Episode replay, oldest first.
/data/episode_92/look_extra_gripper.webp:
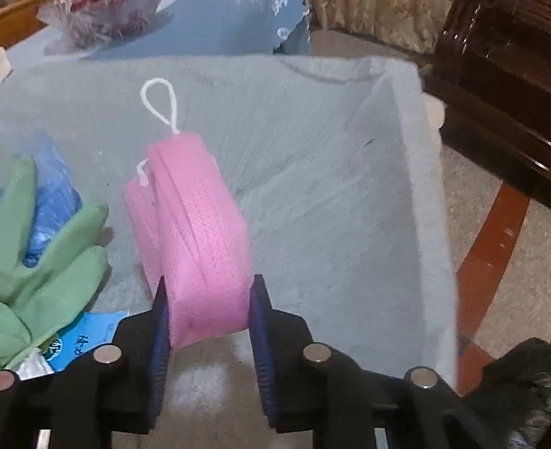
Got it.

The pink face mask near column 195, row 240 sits 11 centimetres from the camera.
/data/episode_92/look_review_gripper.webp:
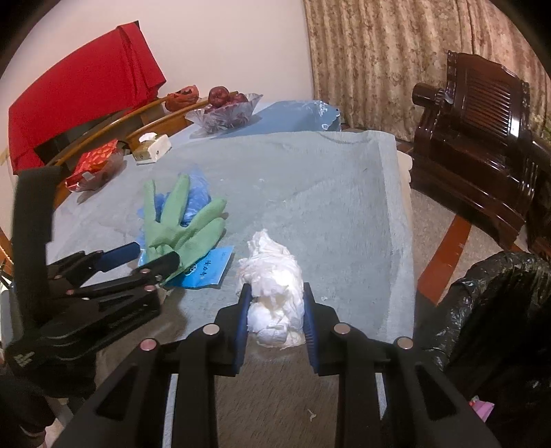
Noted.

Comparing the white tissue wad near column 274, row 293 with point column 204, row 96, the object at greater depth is point column 204, row 96.
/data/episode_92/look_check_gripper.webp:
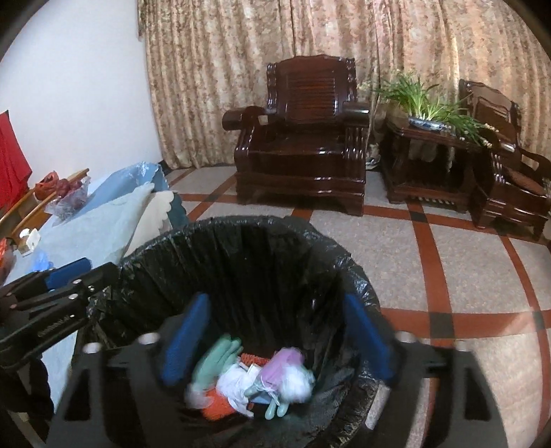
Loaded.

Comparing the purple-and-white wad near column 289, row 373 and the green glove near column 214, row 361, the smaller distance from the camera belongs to the purple-and-white wad.
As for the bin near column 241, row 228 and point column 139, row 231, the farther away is point column 139, row 231.
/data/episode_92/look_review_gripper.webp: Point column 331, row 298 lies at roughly 16 centimetres from the camera.
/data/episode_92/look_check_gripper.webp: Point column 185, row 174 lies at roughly 229 centimetres from the camera.
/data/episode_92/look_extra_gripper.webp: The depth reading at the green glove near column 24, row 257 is 17 centimetres.
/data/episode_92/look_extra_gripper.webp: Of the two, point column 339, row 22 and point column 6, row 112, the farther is point column 339, row 22.
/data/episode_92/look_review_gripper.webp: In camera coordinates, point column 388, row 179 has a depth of 22 centimetres.
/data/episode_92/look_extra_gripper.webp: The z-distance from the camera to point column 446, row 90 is 102 centimetres.
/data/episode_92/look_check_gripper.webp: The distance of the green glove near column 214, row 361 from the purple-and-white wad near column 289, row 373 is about 14 centimetres.
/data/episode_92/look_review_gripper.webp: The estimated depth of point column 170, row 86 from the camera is 121 centimetres.
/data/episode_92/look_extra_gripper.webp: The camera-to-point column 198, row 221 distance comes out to 11 centimetres.
